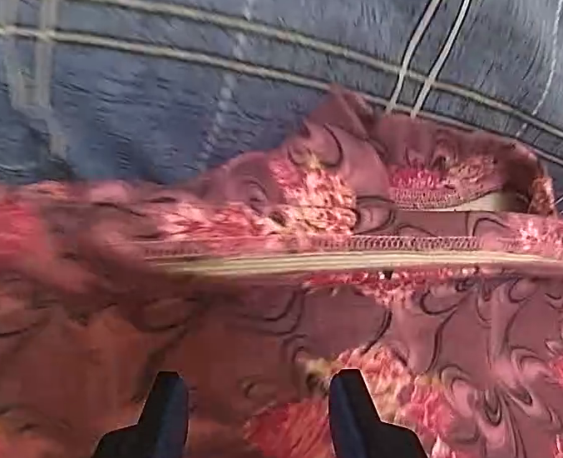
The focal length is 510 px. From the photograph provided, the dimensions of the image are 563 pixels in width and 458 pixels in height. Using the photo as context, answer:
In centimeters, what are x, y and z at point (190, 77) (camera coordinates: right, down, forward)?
(-3.1, -5.4, 17.4)

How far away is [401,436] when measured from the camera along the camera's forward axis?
0.09m

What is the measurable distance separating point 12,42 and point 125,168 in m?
0.07

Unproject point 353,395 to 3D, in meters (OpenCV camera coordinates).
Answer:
(0.016, 0.036, 0.107)

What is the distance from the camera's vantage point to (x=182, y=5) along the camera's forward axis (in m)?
0.15

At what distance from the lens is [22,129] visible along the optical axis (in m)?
0.18

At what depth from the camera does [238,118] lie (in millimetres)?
187

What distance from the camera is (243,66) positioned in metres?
0.17

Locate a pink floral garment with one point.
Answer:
[459,350]

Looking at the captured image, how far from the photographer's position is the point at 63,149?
0.19m

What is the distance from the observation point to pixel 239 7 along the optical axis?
0.519 ft

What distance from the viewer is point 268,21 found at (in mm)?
162
